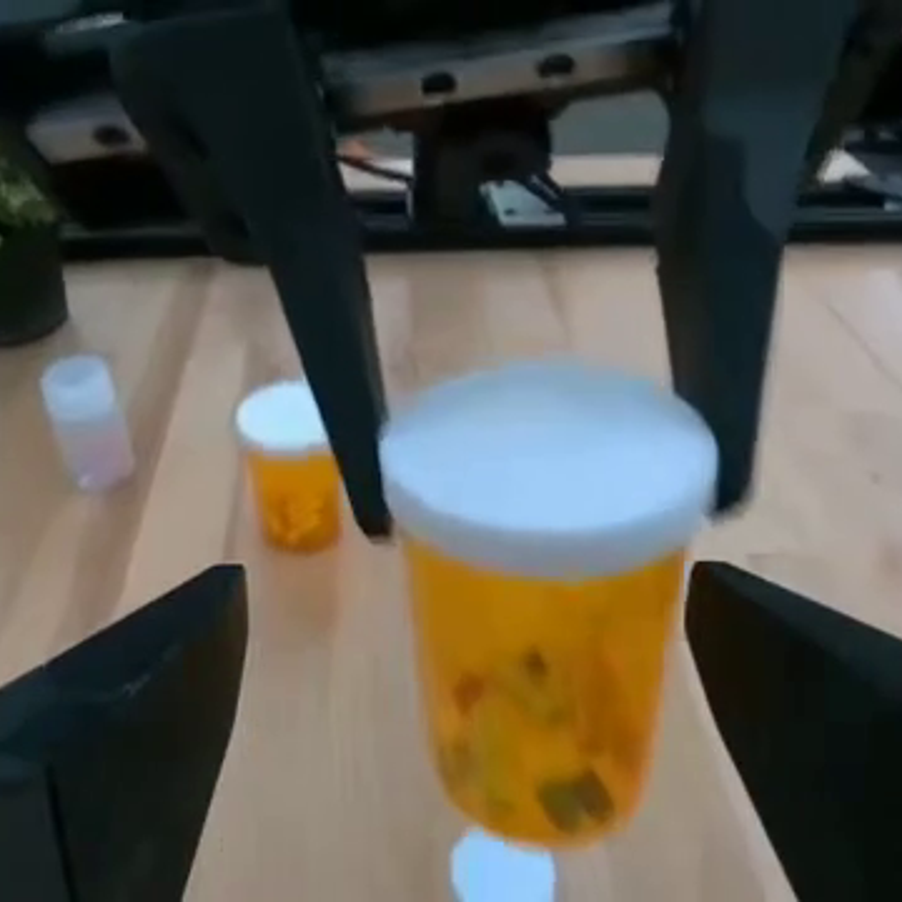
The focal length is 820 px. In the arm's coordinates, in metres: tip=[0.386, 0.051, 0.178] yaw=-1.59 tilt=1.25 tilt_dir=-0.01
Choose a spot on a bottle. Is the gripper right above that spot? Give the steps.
Bottle: pixel (472, 590)
Where the gripper would land: (465, 594)
Error right in the image ≈ 0.000 m
Error up in the image ≈ -0.003 m
Image right, in the arm's axes = (cos(yaw), sin(yaw)) = (cos(-1.59), sin(-1.59)) = (-0.019, -1.000)
Image up, in the arm's axes = (-sin(yaw), cos(yaw)) = (1.000, -0.019)
Move = error right × image right + error up × image up = 0.000 × (-0.019, -1.000) + (-0.003) × (1.000, -0.019) = (-0.003, 0.000) m
Target = tip + move = (0.386, 0.051) + (-0.003, 0.000) = (0.383, 0.051) m
Length of the move = √((-0.003)² + 0.000²) = 0.003 m
Lined up (within 0.02 m)? 0.003 < 0.02, so yes
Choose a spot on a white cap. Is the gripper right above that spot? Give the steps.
White cap: pixel (549, 462)
Where the gripper would land: (465, 594)
Error right in the image ≈ 0.011 m
Error up in the image ≈ 0.007 m
Image right, in the arm's axes = (cos(yaw), sin(yaw)) = (cos(-1.59), sin(-1.59)) = (-0.019, -1.000)
Image up, in the arm's axes = (-sin(yaw), cos(yaw)) = (1.000, -0.019)
Move = error right × image right + error up × image up = 0.011 × (-0.019, -1.000) + 0.007 × (1.000, -0.019) = (0.007, -0.011) m
Target = tip + move = (0.386, 0.051) + (0.007, -0.011) = (0.393, 0.040) m
Length of the move = √(0.007² + (-0.011)²) = 0.013 m
Lined up (within 0.02 m)? 0.013 < 0.02, so yes
